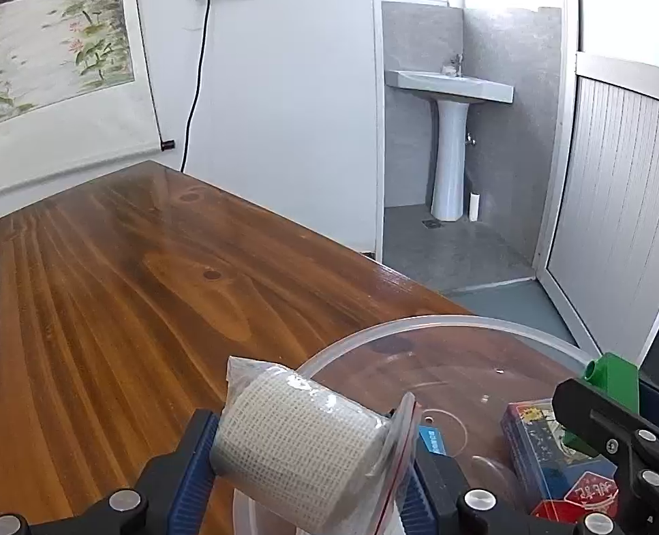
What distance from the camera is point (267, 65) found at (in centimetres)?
109.3

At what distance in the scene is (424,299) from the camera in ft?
1.088

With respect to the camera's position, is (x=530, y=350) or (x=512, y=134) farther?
(x=512, y=134)

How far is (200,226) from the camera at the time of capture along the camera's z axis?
0.461m

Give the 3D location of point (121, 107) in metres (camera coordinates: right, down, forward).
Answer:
(-0.583, -0.478, 1.041)

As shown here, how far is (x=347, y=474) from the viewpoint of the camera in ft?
0.286

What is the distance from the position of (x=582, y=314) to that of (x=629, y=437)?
147.7 cm

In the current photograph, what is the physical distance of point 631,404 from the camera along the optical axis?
0.127 meters

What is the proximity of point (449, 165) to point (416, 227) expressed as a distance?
1.264ft

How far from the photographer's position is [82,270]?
1.281ft

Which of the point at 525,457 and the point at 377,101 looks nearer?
the point at 525,457

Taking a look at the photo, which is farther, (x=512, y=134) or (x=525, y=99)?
(x=512, y=134)

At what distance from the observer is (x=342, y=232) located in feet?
4.645

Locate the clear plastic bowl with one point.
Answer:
(441,328)

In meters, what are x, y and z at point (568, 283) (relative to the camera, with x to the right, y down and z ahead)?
(0.932, 0.038, 1.443)

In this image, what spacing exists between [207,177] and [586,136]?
1.298 metres

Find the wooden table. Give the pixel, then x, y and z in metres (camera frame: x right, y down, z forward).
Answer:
[65,300], at (-0.250, 0.026, 0.341)

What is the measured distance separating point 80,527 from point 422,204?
246.5 centimetres

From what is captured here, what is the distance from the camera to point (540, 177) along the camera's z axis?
165.9cm
